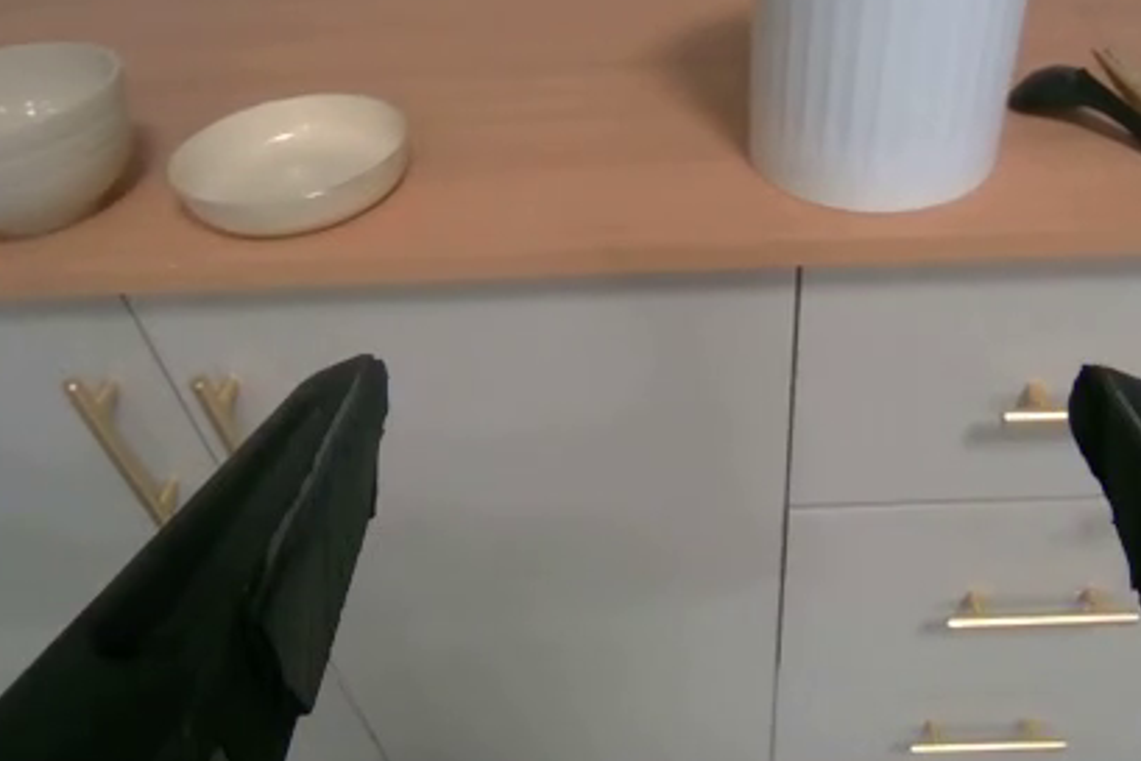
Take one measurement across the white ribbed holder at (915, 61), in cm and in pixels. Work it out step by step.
Actual span ≈ 12.5 cm
Opposite edges: (751, 61), (1014, 61)
Span in the image = 1014 − 751 = 263 px
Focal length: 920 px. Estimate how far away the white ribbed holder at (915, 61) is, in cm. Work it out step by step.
Distance from the camera = focal length × actual span ÷ span in the image = 920 × 12.5 ÷ 263 = 43.7 cm
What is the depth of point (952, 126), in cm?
43.2
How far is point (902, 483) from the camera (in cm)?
59.2
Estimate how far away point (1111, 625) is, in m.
0.707
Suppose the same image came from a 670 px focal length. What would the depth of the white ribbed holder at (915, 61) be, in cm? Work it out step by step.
Distance from the camera = focal length × actual span ÷ span in the image = 670 × 12.5 ÷ 263 = 31.8 cm
